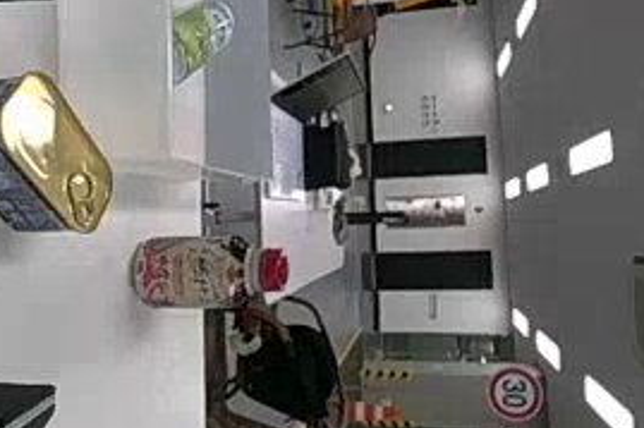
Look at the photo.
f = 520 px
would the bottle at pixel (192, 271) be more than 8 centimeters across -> nope
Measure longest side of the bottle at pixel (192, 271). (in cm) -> 14.0 centimeters
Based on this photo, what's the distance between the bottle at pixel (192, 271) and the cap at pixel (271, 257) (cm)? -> 6.9 centimeters
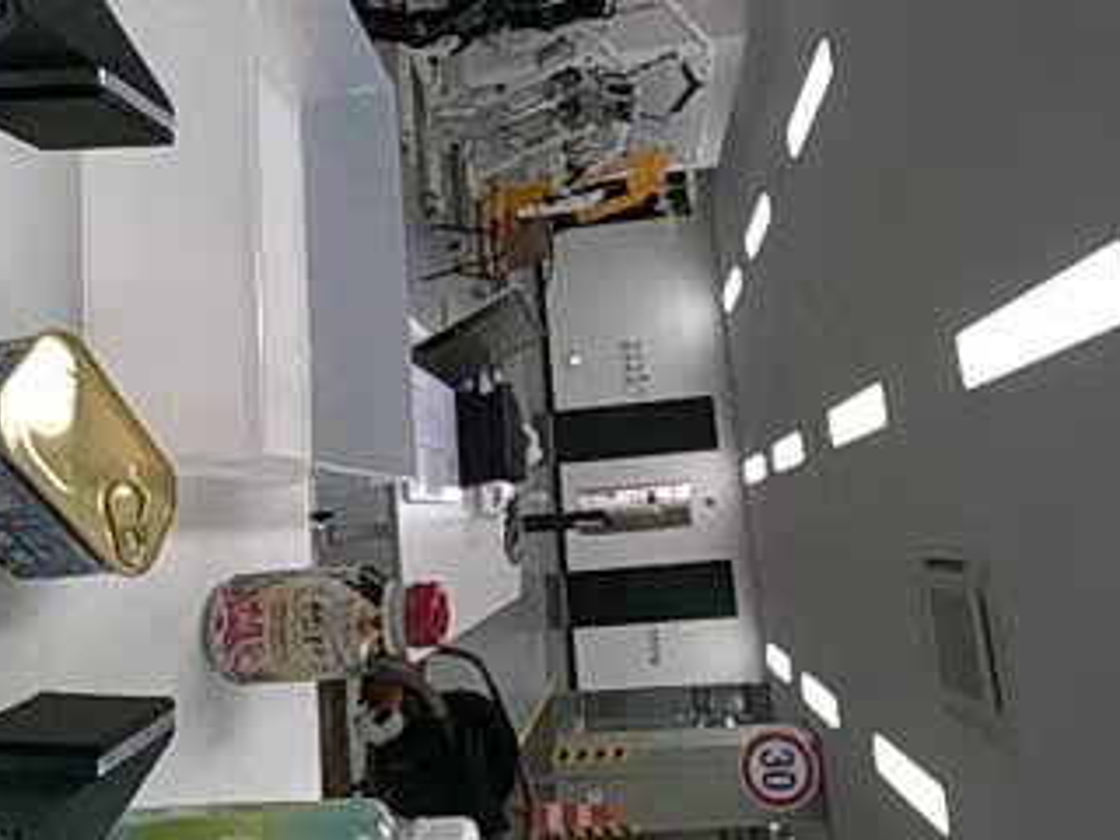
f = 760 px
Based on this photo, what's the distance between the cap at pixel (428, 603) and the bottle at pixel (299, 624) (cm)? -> 7.3 centimeters
